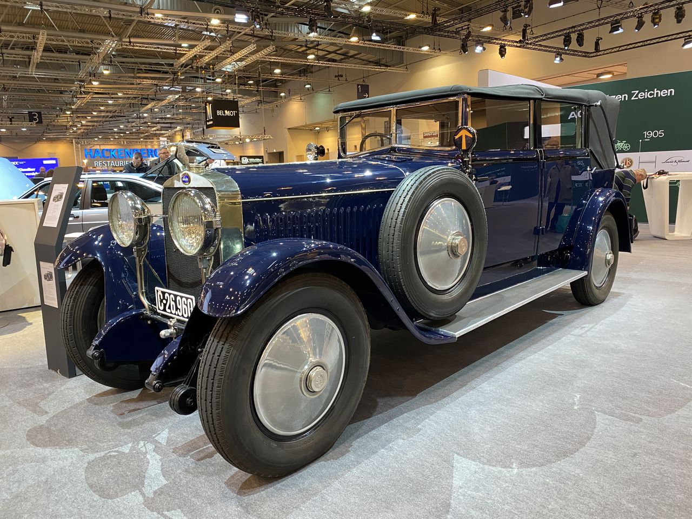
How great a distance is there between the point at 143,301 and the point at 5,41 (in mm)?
15386

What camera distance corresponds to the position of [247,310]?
70.3 inches

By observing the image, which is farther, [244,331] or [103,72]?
[103,72]

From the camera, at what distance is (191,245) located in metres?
2.14

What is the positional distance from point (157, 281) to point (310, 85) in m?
18.6

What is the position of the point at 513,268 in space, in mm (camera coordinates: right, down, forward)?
(1350, 76, 3756)

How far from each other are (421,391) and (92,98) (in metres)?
21.0

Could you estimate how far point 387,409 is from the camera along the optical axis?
257 cm

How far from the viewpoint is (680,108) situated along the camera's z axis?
9.66 m

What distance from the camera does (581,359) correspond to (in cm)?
318

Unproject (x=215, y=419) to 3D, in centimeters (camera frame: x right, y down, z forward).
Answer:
(-49, 60, 173)

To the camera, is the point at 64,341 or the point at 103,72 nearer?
the point at 64,341

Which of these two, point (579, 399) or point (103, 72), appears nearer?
point (579, 399)

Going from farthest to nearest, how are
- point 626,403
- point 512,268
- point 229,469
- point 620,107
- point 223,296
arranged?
point 620,107 → point 512,268 → point 626,403 → point 229,469 → point 223,296

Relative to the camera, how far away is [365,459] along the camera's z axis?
83.0 inches

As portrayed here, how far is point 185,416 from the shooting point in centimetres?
259

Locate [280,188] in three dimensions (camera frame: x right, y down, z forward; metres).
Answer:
(-0.33, -0.36, 2.35)

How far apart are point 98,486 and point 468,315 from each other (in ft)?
7.03

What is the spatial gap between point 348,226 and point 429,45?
534 inches

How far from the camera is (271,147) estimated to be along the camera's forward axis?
2481 centimetres

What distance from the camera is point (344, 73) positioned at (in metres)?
19.0

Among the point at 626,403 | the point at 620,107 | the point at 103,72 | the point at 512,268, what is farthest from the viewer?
the point at 103,72

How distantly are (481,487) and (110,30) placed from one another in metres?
12.5
